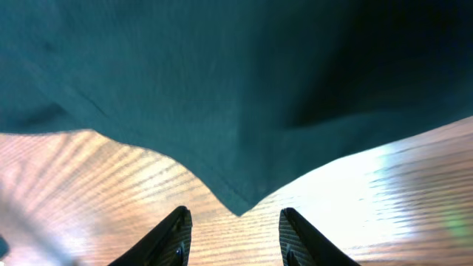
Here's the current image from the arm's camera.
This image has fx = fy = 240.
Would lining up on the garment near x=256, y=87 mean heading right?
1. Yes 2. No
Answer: 1
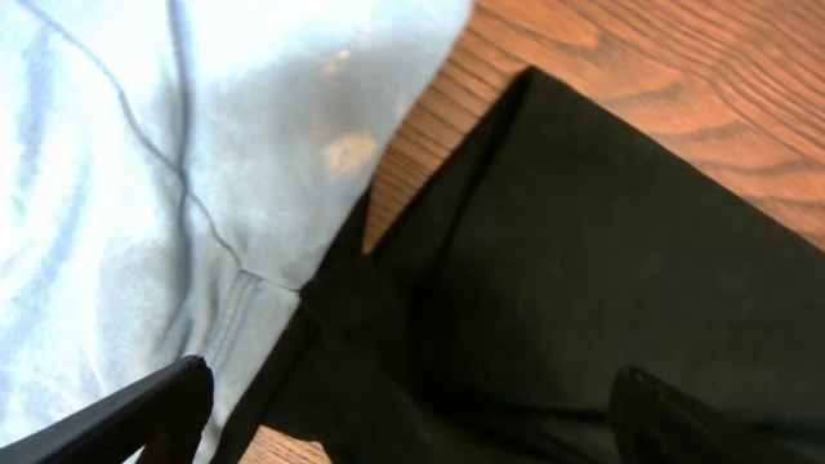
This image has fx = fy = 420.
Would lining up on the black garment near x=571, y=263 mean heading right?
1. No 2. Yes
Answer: 2
